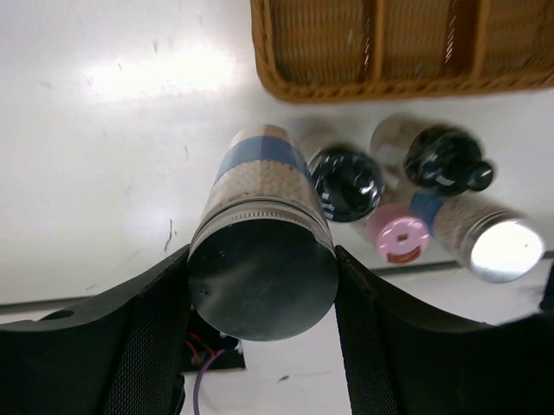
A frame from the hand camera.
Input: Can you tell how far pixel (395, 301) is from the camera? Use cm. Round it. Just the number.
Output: 8
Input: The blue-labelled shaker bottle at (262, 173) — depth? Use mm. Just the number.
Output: 147
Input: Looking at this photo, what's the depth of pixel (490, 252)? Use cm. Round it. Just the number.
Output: 26
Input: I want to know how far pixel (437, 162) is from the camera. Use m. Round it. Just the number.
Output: 0.27
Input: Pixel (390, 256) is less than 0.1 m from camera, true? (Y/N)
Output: N.
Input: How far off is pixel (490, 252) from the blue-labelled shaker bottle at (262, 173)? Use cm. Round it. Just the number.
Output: 21
